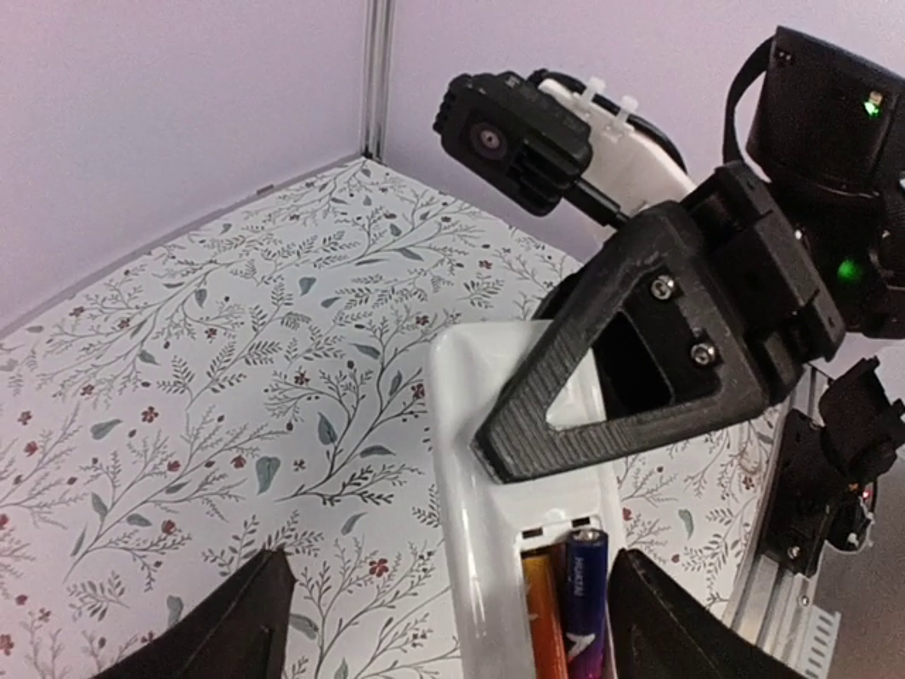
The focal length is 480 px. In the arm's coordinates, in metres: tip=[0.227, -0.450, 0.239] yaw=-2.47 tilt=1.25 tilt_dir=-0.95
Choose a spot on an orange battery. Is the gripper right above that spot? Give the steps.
Orange battery: pixel (547, 644)
Going straight down, the gripper lands at: (440, 598)
Error right in the picture: about 0.027 m
Error up in the picture: about -0.011 m
Picture right, in the arm's axes = (cos(yaw), sin(yaw)) = (cos(-2.47), sin(-2.47)) = (-0.783, -0.622)
Picture up, in the arm's axes = (-sin(yaw), cos(yaw)) = (0.622, -0.783)
Move = error right * picture right + error up * picture up = 0.027 * (-0.783, -0.622) + (-0.011) * (0.622, -0.783) = (-0.028, -0.008) m
Target = tip + move = (0.227, -0.450) + (-0.028, -0.008) = (0.199, -0.458) m
Length of the move = sqrt((-0.028)^2 + (-0.008)^2) = 0.029 m
Lined up (within 0.02 m)? 0.029 >= 0.02, so no
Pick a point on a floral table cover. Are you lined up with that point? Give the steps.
Floral table cover: pixel (218, 406)
Going straight down, the gripper lands at: (440, 598)
Error right in the picture: about -0.165 m
Error up in the picture: about 0.201 m
Picture right, in the arm's axes = (cos(yaw), sin(yaw)) = (cos(-2.47), sin(-2.47)) = (-0.783, -0.622)
Picture up, in the arm's axes = (-sin(yaw), cos(yaw)) = (0.622, -0.783)
Move = error right * picture right + error up * picture up = -0.165 * (-0.783, -0.622) + 0.201 * (0.622, -0.783) = (0.254, -0.055) m
Target = tip + move = (0.227, -0.450) + (0.254, -0.055) = (0.481, -0.505) m
Length of the move = sqrt(0.254^2 + (-0.055)^2) = 0.260 m
Lined up (within 0.02 m)? 0.260 >= 0.02, so no
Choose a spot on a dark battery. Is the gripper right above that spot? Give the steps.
Dark battery: pixel (588, 545)
Going straight down, the gripper lands at: (440, 598)
Error right in the picture: about 0.033 m
Error up in the picture: about 0.009 m
Picture right, in the arm's axes = (cos(yaw), sin(yaw)) = (cos(-2.47), sin(-2.47)) = (-0.783, -0.622)
Picture up, in the arm's axes = (-sin(yaw), cos(yaw)) = (0.622, -0.783)
Move = error right * picture right + error up * picture up = 0.033 * (-0.783, -0.622) + 0.009 * (0.622, -0.783) = (-0.020, -0.028) m
Target = tip + move = (0.227, -0.450) + (-0.020, -0.028) = (0.207, -0.478) m
Length of the move = sqrt((-0.020)^2 + (-0.028)^2) = 0.034 m
Lined up (within 0.02 m)? 0.034 >= 0.02, so no
